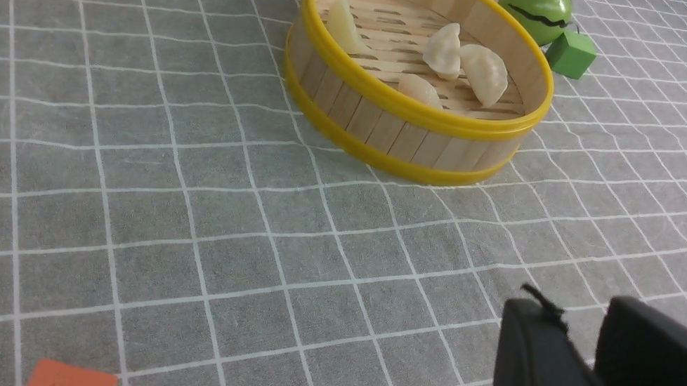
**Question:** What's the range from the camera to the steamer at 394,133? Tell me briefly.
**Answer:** It's roughly 46.7 cm from the lens.

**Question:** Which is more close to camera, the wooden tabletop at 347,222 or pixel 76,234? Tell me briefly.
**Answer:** I don't see a wooden tabletop.

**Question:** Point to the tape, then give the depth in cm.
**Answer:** I don't see any tape in this image.

